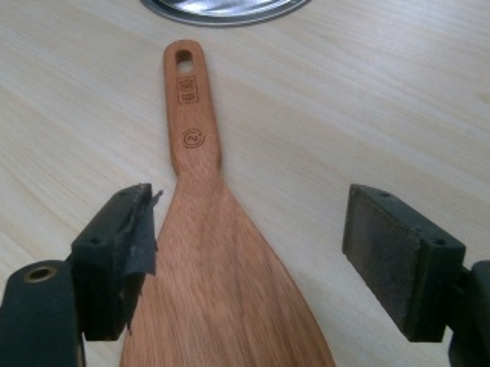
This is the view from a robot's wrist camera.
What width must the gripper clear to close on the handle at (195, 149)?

Around 0.023 m

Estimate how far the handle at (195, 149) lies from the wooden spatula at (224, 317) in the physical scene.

Around 0.076 m

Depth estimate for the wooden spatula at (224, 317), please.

Around 0.124 m

